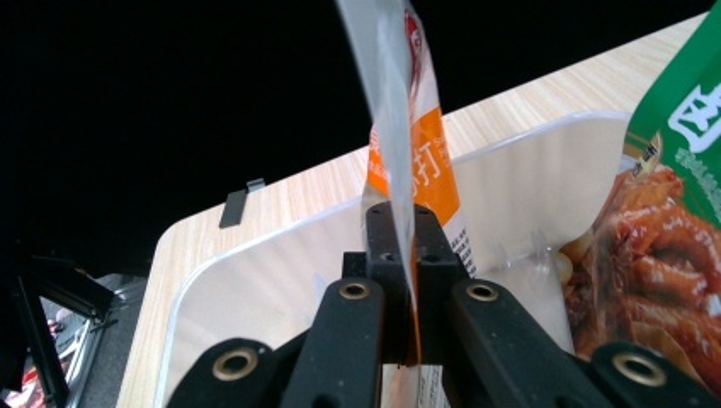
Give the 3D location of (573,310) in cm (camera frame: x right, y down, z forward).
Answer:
(11.6, 5.8, 19.9)

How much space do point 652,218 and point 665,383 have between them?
0.377 ft

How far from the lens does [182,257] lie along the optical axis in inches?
13.48

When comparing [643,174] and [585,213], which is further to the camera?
[585,213]

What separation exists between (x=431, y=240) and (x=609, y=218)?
0.128 m

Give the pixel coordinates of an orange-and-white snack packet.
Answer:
[417,160]

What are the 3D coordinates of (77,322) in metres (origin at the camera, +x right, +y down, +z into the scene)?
(-0.938, 0.393, 1.217)

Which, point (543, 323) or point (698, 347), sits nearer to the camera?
point (698, 347)

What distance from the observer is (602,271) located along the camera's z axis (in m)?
0.167

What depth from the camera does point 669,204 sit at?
0.133 meters

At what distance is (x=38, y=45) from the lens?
0.661 m

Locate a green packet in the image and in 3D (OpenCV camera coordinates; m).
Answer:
[672,211], at (0.111, 0.003, 0.130)

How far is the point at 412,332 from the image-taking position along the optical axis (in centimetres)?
7.7

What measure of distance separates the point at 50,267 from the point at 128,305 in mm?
250

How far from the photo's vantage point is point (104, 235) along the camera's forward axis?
1.017 metres

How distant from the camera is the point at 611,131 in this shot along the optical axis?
176mm

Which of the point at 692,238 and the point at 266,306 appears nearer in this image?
the point at 692,238

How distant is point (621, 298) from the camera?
147 mm

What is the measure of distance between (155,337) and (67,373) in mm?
1139
